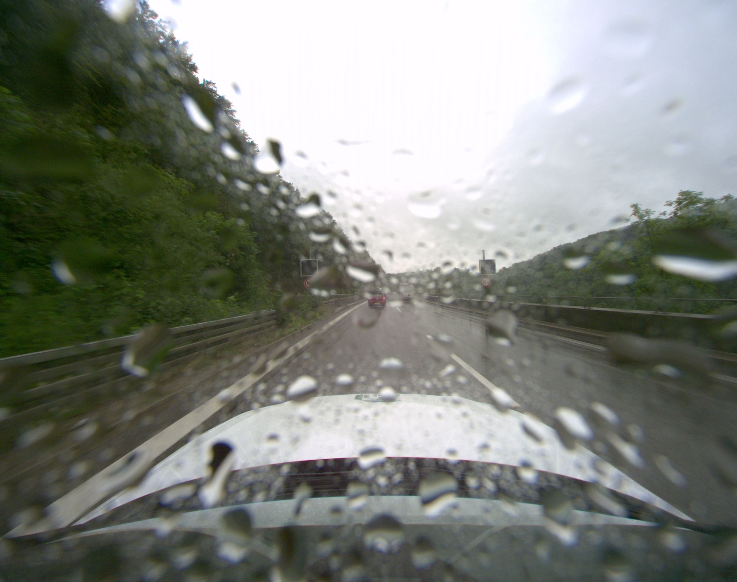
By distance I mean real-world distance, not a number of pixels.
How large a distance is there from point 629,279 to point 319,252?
1773 centimetres

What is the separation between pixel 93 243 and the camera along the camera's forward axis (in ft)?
22.1

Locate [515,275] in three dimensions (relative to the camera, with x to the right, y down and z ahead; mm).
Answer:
(9539, -894, 18534)

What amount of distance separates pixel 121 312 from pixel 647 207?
21999 mm

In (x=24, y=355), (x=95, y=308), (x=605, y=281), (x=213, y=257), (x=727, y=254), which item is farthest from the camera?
(x=605, y=281)

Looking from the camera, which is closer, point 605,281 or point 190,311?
point 190,311

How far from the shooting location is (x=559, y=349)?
23.3 feet

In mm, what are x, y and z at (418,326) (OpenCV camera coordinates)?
(1994, 1611, 12127)

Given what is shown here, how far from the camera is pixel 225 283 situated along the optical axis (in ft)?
43.4

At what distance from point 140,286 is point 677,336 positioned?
13.5m

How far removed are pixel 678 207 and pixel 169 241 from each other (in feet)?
69.8

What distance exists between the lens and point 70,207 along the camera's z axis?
695 centimetres

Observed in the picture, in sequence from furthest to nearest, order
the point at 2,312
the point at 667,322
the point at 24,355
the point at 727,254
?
the point at 727,254 → the point at 667,322 → the point at 2,312 → the point at 24,355

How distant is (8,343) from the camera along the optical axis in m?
3.96

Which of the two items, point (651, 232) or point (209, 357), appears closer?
point (209, 357)

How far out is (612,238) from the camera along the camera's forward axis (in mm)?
15312

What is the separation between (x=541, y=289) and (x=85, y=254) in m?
21.2

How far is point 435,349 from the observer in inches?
285

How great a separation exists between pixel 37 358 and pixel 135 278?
3388 mm

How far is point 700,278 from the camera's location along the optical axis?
1413 cm

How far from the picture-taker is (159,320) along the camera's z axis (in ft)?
23.8

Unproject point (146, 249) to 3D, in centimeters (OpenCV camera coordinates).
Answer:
(-616, -108, 748)

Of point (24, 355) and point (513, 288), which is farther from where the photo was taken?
point (513, 288)
